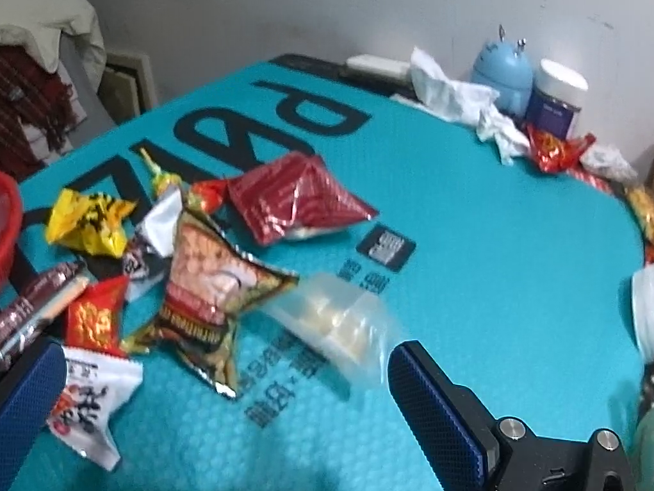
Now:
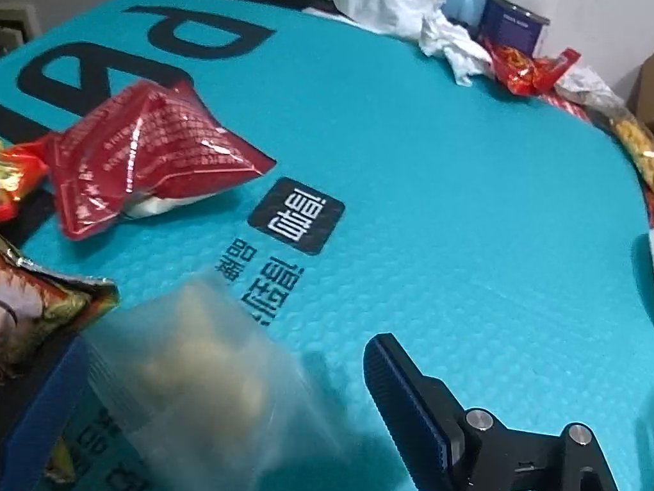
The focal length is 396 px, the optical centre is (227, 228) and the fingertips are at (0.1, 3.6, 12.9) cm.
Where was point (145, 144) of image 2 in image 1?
[302, 194]
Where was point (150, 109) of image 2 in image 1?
[306, 173]
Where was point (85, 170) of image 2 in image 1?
[265, 205]
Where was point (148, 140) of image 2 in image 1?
[304, 192]
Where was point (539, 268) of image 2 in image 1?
[545, 298]
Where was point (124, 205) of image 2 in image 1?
[286, 230]
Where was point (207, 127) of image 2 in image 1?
[340, 188]
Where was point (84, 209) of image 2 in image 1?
[267, 229]
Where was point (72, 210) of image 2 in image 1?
[257, 229]
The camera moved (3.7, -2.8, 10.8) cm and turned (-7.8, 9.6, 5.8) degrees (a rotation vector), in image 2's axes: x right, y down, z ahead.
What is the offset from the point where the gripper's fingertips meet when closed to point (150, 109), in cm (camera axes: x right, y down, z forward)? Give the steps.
Match in image 1: (306, 173)
Lens distortion: too large to triangulate
Depth by eye ≈ 16.2 cm
Right of the camera ≈ -3.3 cm
Down from the camera ≈ -5.1 cm
Offset = (right, down, depth) − fingertips = (-3.3, -5.1, 16.2) − (0.1, 3.6, 12.9) = (-3.4, -8.7, 3.3) cm
Is that point where the fingertips would close? no
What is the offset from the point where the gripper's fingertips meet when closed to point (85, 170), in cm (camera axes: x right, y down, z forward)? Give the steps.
Match in image 1: (265, 205)
Lens distortion: too large to triangulate
Depth by eye ≈ 16.0 cm
Right of the camera ≈ -6.1 cm
Down from the camera ≈ -2.5 cm
Offset = (right, down, depth) − fingertips = (-6.1, -2.5, 16.0) − (0.1, 3.6, 12.9) = (-6.2, -6.1, 3.1) cm
Is that point where the fingertips would close? no
